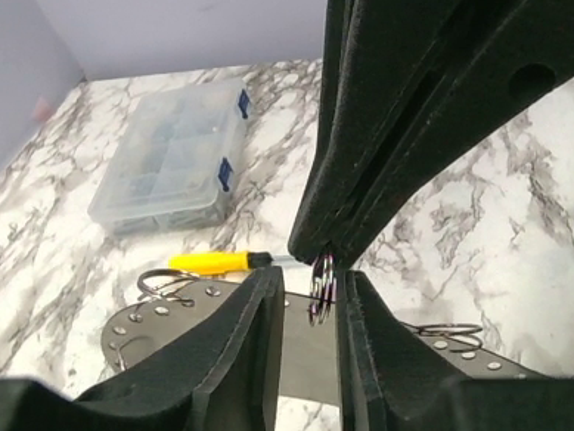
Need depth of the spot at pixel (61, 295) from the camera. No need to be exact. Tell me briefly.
Roughly 0.58 m.
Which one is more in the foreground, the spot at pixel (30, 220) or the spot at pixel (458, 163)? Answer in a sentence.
The closer one is the spot at pixel (458, 163).
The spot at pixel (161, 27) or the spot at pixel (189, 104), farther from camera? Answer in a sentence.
The farther one is the spot at pixel (161, 27).
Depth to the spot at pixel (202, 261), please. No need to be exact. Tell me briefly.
Maybe 0.53 m.
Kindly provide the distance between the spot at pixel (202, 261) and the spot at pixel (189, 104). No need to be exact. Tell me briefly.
Roughly 0.23 m.
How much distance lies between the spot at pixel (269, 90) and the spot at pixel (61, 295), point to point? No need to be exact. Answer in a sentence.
That's roughly 0.34 m.
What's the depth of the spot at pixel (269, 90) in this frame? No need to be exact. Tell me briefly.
0.73 m, roughly.
